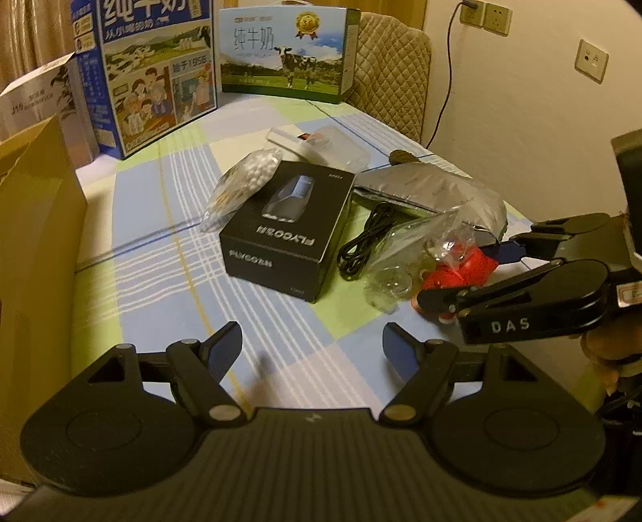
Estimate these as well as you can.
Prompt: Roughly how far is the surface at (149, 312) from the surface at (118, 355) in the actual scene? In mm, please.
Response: approximately 155 mm

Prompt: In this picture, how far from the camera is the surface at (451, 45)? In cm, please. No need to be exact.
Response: approximately 70 cm

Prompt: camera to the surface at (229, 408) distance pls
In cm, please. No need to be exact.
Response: approximately 6 cm

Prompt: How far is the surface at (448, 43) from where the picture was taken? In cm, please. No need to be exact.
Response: approximately 69 cm

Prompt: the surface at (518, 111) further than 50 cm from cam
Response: yes

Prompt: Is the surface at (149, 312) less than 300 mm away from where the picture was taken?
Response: yes

